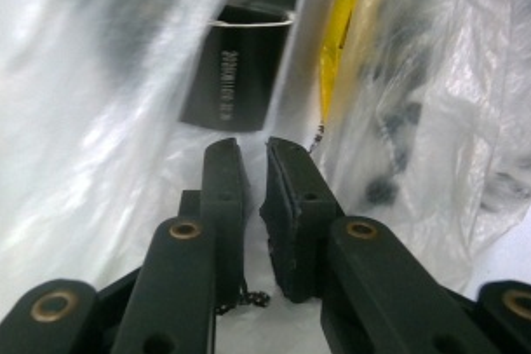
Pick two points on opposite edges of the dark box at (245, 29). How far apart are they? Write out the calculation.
True span ≈ 2.3 cm
Opposite edges: (215, 21), (284, 41)
Span in the image = √((284 − 215)² + (41 − 21)²) = 72 px
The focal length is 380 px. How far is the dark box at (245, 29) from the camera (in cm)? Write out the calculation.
Depth = focal length × true span ÷ span in the image = 380 × 2.3 ÷ 72 = 12.1 cm
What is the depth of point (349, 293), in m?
0.063
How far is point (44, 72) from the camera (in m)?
0.126
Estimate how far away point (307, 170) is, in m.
0.088
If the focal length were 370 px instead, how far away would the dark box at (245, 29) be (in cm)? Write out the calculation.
Depth = focal length × true span ÷ span in the image = 370 × 2.3 ÷ 72 = 11.8 cm
